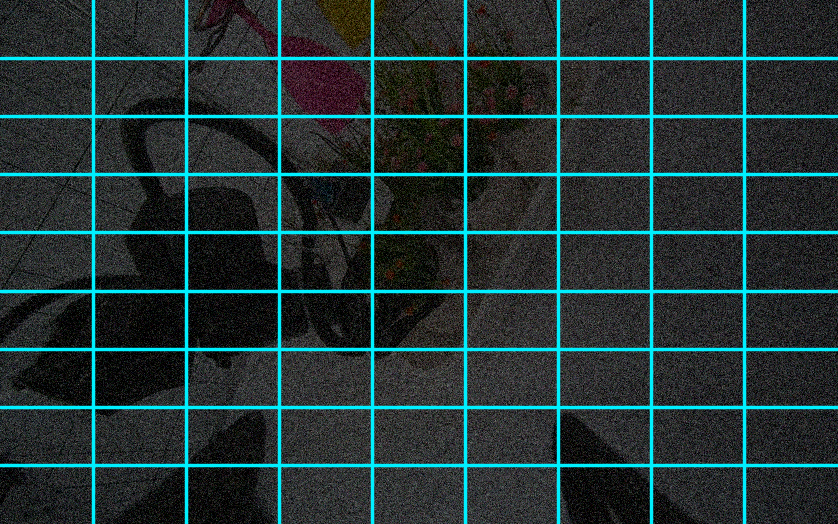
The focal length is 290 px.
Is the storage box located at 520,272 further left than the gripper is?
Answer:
No
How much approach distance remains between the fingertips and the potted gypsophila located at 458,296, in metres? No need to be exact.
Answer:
0.21 m
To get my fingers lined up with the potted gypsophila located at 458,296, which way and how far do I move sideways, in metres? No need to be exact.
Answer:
Right by 0.05 m
